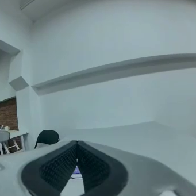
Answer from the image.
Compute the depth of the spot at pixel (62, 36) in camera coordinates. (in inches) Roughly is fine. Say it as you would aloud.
Forty-one inches
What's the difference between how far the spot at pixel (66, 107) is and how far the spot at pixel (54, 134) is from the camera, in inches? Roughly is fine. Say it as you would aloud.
Nine inches
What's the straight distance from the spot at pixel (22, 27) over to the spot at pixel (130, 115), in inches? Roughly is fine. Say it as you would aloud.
Ninety inches
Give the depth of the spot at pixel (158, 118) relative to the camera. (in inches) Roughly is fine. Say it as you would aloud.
Thirty-seven inches
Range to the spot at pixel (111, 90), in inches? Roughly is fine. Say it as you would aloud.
Forty-one inches
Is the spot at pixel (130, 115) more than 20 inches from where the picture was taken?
Yes
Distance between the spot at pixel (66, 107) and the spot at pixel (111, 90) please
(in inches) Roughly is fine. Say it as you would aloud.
Twenty-four inches
